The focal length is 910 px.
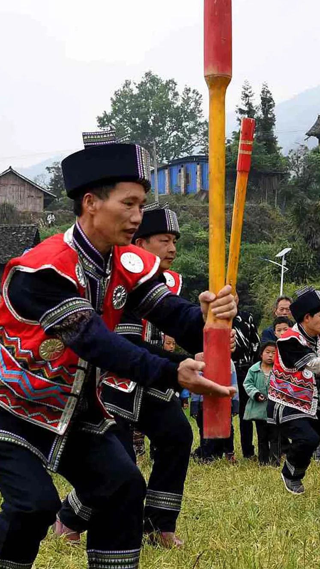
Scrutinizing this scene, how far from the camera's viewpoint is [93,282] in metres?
3.35

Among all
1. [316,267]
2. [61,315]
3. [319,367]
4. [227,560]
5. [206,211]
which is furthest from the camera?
[206,211]

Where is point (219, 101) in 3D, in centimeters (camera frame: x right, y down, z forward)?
(20, -61, 305)

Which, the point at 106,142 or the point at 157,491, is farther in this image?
the point at 157,491

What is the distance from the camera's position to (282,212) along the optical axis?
159 ft

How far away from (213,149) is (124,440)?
2.48 m

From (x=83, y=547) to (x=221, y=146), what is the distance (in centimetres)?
268

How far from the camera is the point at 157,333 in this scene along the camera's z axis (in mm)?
5402

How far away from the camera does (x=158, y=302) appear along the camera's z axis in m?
3.66

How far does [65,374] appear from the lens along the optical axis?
3251 mm

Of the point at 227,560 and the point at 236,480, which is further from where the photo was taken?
the point at 236,480

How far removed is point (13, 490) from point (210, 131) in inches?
55.6

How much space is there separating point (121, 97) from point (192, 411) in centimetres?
6166

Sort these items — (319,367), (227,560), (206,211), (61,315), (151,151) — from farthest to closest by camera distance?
1. (151,151)
2. (206,211)
3. (319,367)
4. (227,560)
5. (61,315)

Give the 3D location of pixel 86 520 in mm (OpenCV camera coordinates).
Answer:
(-301, 965, 3713)

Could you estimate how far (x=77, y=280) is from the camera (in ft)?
10.6

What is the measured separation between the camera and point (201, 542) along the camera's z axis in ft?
15.6

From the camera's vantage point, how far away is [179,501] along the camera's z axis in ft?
16.6

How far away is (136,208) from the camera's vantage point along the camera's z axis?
11.0ft

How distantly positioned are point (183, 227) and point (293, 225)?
822cm

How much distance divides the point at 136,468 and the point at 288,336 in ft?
12.2

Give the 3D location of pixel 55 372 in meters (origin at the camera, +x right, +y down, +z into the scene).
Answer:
(-0.37, 0.31, 3.24)

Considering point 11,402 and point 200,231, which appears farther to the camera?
point 200,231
